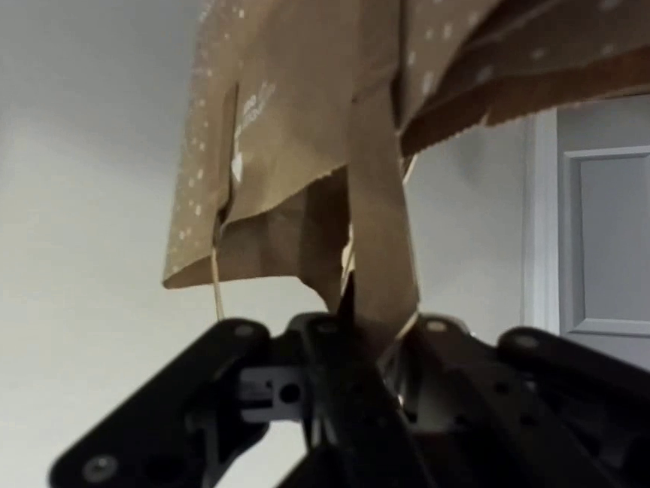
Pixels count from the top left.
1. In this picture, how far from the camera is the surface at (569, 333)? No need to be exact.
The camera is 151 cm from the surface at (569, 333).
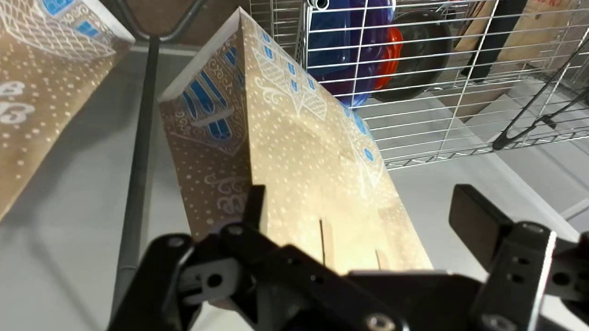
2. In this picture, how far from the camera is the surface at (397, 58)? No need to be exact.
The camera is 74 cm from the surface at (397, 58).
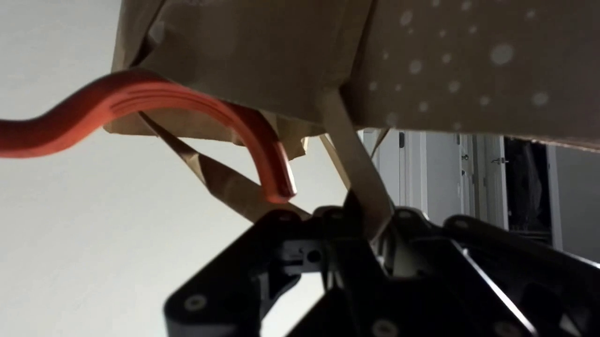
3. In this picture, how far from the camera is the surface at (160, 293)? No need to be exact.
The camera is 50 cm from the surface at (160, 293).
